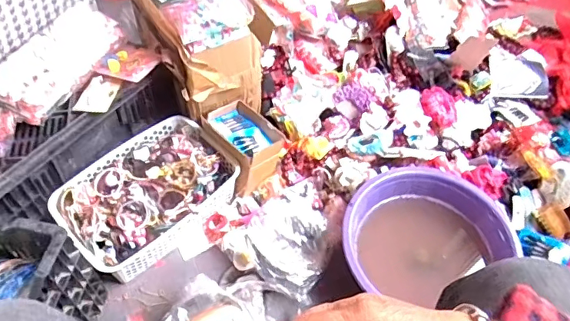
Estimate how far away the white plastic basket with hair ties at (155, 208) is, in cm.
86.3
